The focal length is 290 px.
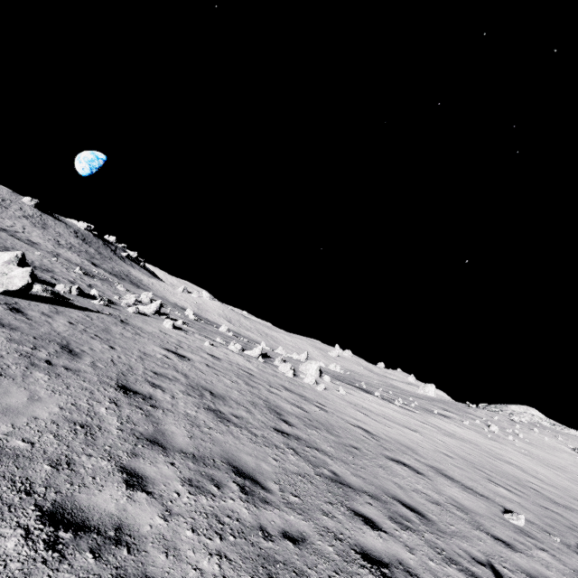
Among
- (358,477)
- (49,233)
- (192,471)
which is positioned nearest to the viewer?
(192,471)

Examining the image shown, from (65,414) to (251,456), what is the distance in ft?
11.2

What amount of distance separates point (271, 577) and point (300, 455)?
3849mm

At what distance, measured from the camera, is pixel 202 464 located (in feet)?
16.2

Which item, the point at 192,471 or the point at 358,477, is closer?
the point at 192,471

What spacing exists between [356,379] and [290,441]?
24.3 m

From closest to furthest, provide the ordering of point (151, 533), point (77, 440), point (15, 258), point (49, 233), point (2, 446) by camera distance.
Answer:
1. point (151, 533)
2. point (2, 446)
3. point (77, 440)
4. point (15, 258)
5. point (49, 233)

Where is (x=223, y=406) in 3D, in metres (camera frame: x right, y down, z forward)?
(-1.86, 3.35, 8.23)

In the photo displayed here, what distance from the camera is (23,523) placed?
271cm

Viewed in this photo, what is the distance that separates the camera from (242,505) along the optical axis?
4289 mm

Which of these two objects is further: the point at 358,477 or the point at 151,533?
the point at 358,477

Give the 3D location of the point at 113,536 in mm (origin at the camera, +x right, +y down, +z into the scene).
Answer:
(-1802, 2534, 2965)

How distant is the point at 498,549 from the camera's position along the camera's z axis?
622 centimetres

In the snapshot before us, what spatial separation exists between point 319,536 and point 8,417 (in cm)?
478

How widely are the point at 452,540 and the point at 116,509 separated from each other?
634 cm

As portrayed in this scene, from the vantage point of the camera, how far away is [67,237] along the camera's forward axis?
72.2 metres

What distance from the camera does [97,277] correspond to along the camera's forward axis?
119ft

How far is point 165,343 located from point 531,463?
23723mm

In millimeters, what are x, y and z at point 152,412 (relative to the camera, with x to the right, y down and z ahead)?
(-2889, 2603, 6102)

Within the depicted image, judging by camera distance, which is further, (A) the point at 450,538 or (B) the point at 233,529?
(A) the point at 450,538

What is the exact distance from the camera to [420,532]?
562cm

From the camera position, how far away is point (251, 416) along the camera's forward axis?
8.34m

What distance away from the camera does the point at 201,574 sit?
9.64 ft
